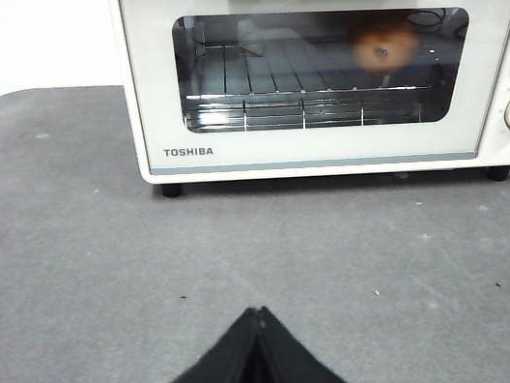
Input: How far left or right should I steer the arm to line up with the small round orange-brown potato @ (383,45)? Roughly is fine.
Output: right by 10 centimeters
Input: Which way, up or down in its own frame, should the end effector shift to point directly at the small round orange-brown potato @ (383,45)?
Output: up
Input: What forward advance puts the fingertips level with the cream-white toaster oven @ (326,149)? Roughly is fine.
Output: 27 centimeters
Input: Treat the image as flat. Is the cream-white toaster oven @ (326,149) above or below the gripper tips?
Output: above
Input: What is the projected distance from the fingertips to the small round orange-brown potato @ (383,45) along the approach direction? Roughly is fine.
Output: 26 centimeters
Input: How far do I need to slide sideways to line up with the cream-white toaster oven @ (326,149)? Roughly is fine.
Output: right by 6 centimeters
